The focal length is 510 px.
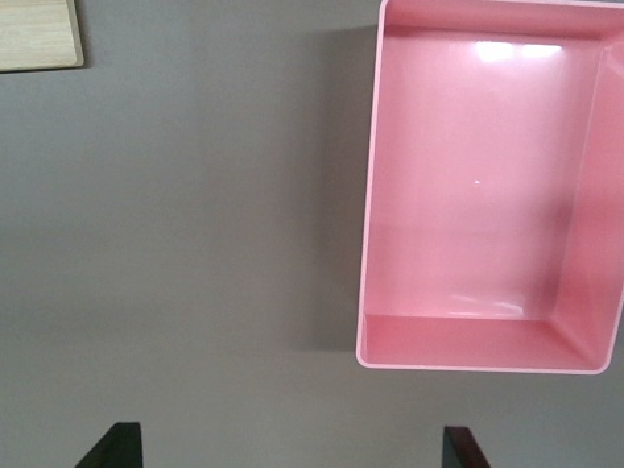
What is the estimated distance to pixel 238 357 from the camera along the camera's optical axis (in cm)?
58.0

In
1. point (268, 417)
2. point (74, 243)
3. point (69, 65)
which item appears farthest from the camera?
point (268, 417)

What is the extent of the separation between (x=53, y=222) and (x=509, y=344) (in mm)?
491

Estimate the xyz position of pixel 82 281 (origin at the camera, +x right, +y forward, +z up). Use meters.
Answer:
(-0.249, 0.560, -0.052)

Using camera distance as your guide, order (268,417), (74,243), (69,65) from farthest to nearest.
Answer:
(268,417), (74,243), (69,65)

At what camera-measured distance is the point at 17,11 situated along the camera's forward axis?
480 mm

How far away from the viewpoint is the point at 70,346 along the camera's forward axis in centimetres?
58.0

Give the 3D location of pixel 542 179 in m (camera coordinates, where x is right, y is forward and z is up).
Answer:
(0.241, 0.525, 0.056)

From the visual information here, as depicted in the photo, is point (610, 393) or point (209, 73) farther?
point (610, 393)

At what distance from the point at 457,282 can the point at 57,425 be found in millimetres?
496

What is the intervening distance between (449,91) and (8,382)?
1.919ft

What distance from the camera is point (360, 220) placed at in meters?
0.539

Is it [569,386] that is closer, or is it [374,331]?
[374,331]

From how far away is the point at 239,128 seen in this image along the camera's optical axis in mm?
517

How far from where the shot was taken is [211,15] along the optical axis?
0.491 meters

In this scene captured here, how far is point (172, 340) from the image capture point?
0.576 meters

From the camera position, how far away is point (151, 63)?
50.3 centimetres

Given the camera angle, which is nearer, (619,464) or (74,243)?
(74,243)

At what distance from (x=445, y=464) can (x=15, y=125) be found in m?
0.535

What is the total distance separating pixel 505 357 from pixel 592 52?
31.2 cm

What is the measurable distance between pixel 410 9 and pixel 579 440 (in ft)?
1.746

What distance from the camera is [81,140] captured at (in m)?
0.523

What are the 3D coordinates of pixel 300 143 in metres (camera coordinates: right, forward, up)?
(-0.012, 0.520, 0.091)
